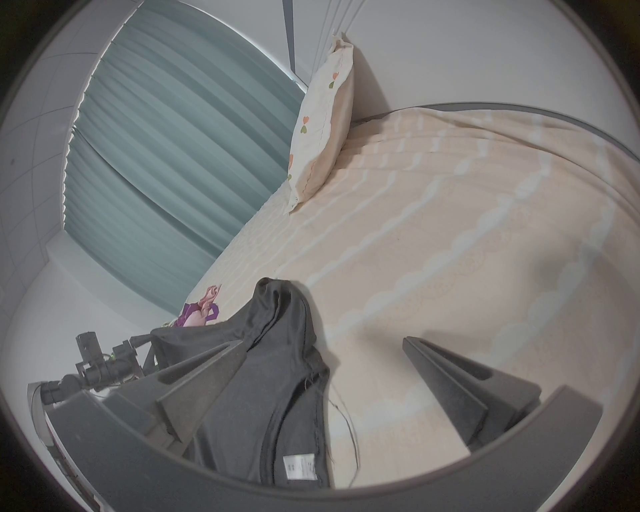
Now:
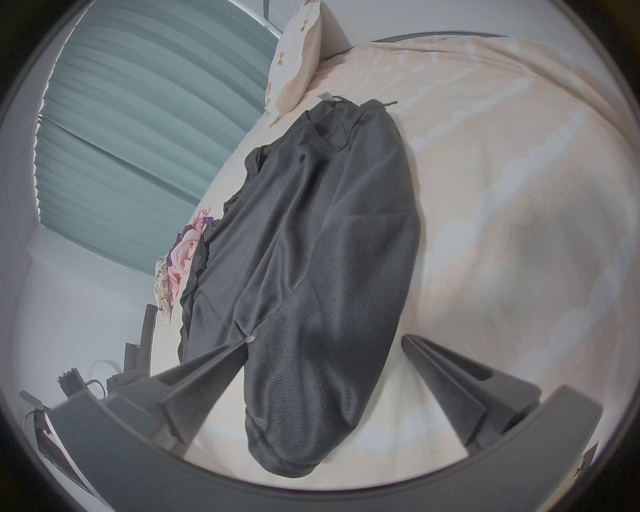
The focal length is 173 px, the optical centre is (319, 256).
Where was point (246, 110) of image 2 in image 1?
[272, 168]
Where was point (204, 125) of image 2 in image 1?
[229, 178]
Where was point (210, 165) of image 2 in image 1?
[233, 218]
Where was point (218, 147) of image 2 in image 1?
[242, 201]
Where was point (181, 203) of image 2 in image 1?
[199, 251]
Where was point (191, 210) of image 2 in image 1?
[210, 259]
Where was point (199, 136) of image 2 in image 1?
[224, 189]
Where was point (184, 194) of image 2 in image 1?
[204, 242]
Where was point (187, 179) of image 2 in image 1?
[209, 229]
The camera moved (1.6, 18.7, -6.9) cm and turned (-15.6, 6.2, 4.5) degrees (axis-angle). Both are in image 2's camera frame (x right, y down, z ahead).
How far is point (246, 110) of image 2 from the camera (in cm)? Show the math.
In image 1: (272, 168)
Lens distortion: too large to triangulate
Estimated depth ≈ 105.1 cm
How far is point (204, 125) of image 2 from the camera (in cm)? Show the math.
In image 1: (229, 178)
Lens distortion: too large to triangulate
Estimated depth ≈ 101.5 cm
